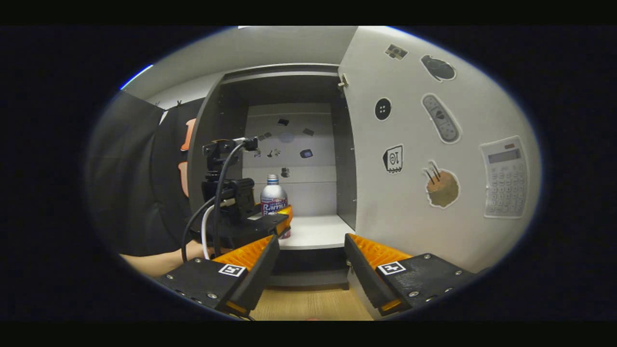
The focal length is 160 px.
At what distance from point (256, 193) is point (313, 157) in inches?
11.34

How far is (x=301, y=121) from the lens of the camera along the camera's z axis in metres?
0.617

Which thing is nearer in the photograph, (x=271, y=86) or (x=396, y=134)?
(x=396, y=134)

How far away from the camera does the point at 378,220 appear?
21.5 centimetres

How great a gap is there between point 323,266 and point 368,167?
47.0cm

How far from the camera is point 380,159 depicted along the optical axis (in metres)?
0.206

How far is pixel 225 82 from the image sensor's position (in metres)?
0.330

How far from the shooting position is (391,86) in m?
0.144

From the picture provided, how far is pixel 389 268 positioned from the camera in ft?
0.214

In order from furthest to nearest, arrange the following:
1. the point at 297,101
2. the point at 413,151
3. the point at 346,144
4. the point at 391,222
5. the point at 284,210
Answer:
the point at 297,101
the point at 346,144
the point at 284,210
the point at 391,222
the point at 413,151

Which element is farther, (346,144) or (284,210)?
(346,144)

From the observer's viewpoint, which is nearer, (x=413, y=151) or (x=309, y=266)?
(x=413, y=151)

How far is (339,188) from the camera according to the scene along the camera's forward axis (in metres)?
0.551

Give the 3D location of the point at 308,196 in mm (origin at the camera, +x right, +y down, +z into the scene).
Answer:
(-2, 86, 611)

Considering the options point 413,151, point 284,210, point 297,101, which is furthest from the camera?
point 297,101

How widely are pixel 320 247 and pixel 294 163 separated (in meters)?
0.391

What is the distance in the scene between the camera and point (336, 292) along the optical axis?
0.371 metres

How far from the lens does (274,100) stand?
554 millimetres

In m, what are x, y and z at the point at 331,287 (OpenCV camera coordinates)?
(0.075, 0.427, 0.389)

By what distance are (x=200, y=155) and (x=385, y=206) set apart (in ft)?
1.292

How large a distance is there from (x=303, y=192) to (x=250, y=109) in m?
0.486

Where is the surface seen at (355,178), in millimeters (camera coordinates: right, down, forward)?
(109, 2, 355)

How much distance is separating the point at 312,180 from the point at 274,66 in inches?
19.66
